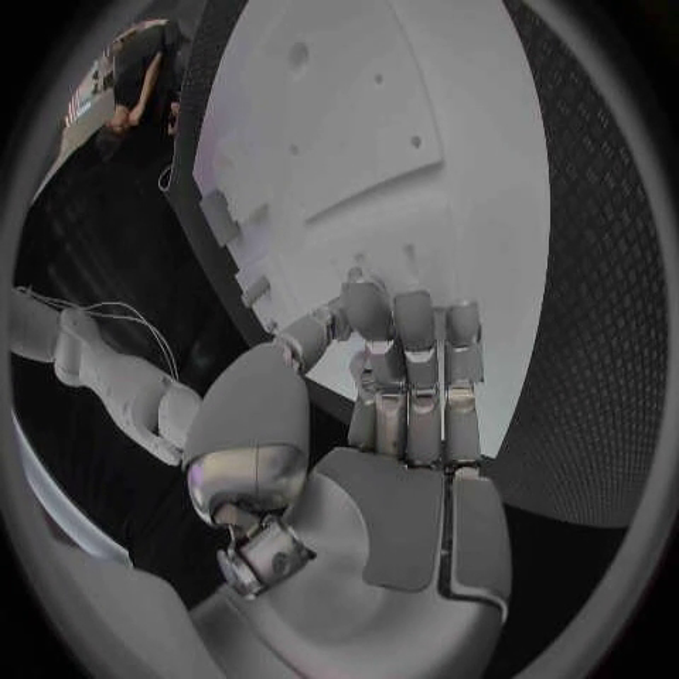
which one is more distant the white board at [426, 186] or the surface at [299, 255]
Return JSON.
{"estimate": "surface at [299, 255]"}

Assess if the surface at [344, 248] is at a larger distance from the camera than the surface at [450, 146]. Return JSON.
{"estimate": true}

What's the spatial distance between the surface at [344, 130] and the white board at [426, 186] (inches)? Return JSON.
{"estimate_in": 2}

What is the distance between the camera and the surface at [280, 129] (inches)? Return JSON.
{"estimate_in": 4}

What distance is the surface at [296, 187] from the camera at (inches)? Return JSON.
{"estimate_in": 5}

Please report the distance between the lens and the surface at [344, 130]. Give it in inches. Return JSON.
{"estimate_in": 3}

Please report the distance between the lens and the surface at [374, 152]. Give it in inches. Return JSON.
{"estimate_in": 3}

